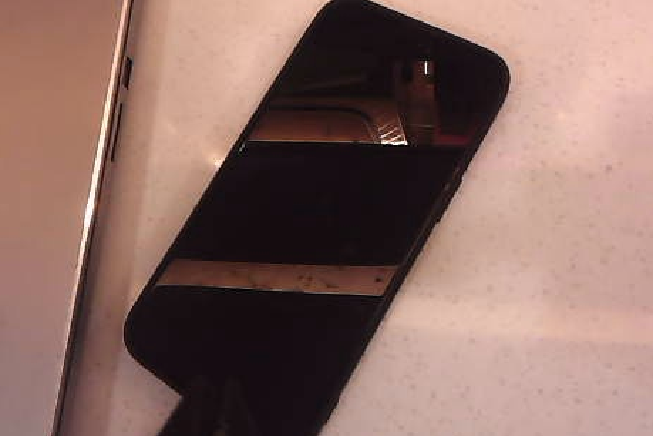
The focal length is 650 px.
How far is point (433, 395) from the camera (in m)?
0.213
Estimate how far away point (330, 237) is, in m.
0.229
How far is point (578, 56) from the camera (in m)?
0.241
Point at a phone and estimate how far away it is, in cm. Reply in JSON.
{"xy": [275, 285], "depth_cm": 22.7}
